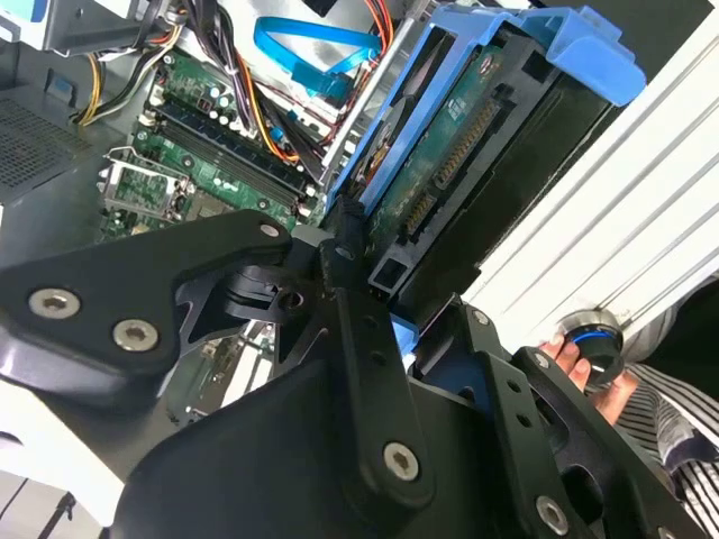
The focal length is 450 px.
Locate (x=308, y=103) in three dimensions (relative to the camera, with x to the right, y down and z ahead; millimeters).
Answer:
(-35, -115, 314)

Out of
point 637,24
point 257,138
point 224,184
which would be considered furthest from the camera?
point 224,184

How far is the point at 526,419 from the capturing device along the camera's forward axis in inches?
3.35

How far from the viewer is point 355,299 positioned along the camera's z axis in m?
0.095

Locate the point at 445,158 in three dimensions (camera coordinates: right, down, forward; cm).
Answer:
(2.2, -2.7, 10.9)

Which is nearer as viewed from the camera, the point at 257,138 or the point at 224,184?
the point at 257,138

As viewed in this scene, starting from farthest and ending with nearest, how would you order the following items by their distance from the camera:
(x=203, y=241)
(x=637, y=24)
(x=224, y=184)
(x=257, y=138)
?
1. (x=224, y=184)
2. (x=257, y=138)
3. (x=637, y=24)
4. (x=203, y=241)

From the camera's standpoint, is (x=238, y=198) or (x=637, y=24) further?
(x=238, y=198)

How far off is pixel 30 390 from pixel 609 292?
0.501m

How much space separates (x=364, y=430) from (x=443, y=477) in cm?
1.7

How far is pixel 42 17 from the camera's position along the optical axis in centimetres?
20.9

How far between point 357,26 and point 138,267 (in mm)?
330

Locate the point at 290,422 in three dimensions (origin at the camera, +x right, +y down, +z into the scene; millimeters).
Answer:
(-10, 24, 69)

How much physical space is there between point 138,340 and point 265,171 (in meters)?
0.321

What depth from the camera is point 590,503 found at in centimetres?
8.9

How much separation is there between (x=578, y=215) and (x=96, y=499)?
0.439 metres

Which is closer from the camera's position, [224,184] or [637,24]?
[637,24]

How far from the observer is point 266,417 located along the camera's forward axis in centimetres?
6.8

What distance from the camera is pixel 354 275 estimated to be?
111mm

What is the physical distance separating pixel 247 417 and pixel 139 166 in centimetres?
37.6

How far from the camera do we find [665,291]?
452 millimetres

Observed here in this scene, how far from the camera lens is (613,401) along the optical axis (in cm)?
47.5

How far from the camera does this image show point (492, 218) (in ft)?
0.363
